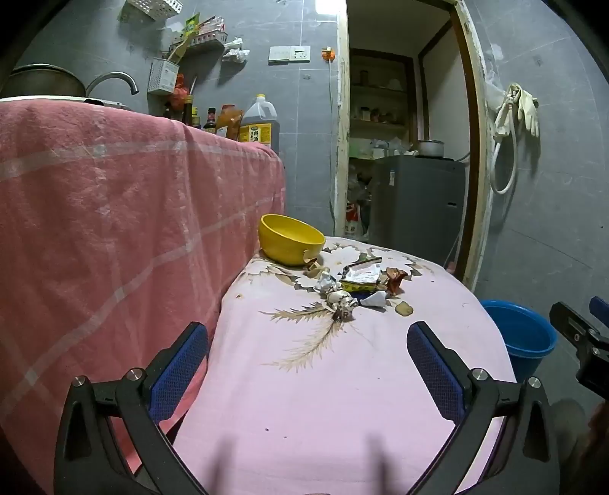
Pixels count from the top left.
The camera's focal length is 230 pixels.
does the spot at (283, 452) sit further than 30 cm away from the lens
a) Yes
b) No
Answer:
b) No
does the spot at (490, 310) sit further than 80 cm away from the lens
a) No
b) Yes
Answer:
a) No
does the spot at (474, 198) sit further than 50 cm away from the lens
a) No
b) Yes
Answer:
b) Yes
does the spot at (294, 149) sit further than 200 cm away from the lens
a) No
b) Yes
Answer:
a) No
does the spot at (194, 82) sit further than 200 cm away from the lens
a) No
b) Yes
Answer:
a) No
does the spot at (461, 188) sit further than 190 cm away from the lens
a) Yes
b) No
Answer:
b) No
